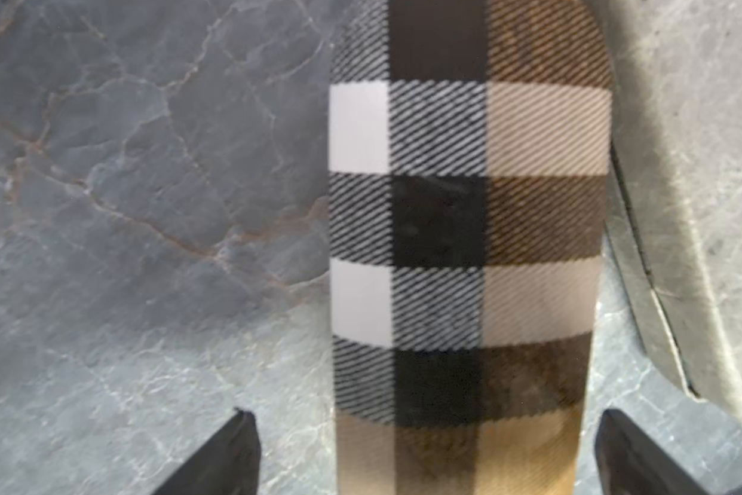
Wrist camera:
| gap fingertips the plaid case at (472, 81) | 76 millimeters |
